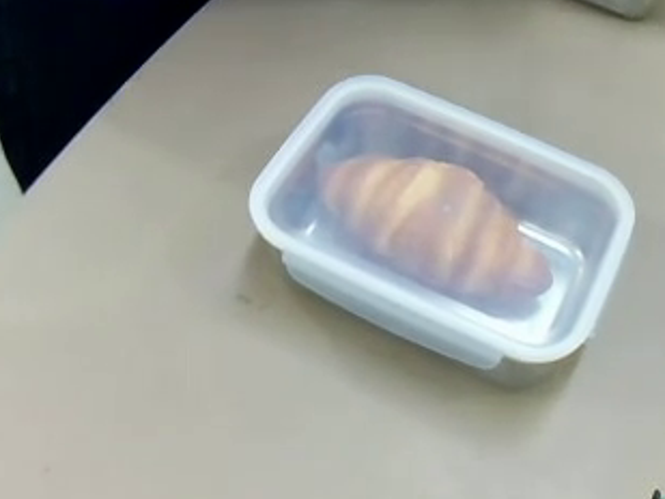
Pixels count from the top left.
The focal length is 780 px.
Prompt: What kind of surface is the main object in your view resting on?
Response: It is resting on a plain, smooth beige tabletop.

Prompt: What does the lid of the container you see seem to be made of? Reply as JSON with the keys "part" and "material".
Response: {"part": "lid", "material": "translucent plastic"}

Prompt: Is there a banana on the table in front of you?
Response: No, I don't see a banana on the table.

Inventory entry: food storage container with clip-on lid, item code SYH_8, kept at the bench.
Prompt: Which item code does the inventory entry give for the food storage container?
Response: Item code SYH_8

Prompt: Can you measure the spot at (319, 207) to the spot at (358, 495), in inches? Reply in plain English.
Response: Somewhere around 6.9 inches.

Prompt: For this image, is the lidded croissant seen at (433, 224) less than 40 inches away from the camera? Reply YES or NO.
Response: YES

